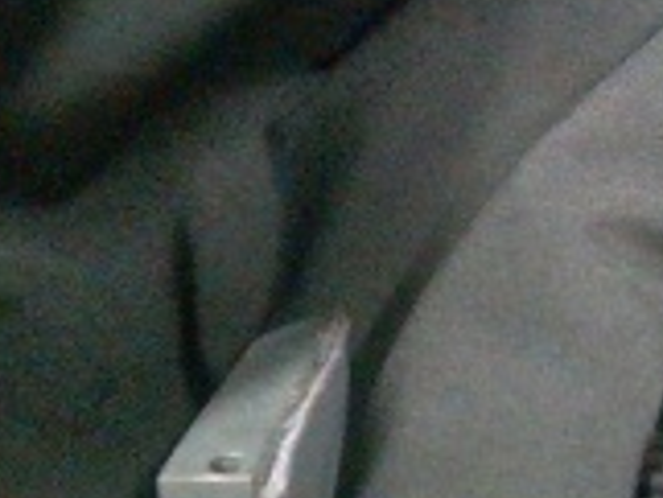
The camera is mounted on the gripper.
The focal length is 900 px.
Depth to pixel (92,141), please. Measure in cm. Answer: 12.4
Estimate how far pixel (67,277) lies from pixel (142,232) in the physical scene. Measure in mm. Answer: 12
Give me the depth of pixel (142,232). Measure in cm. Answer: 13.2
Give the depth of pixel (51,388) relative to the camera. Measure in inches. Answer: 5.1
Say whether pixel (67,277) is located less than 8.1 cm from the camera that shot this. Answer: No
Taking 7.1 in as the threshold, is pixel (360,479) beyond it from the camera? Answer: No
